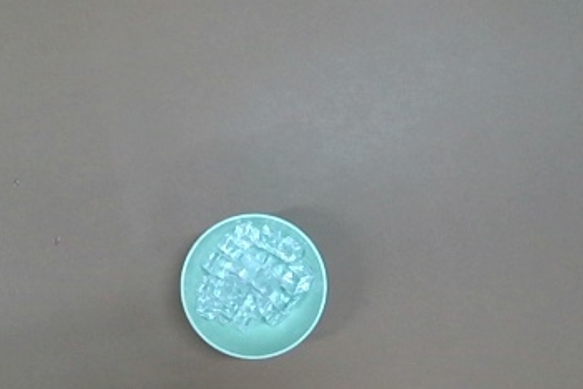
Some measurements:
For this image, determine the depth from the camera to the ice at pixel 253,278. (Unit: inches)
Somewhere near 24.2 inches.
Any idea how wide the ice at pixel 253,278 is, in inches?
Around 4.0 inches, I'd say.
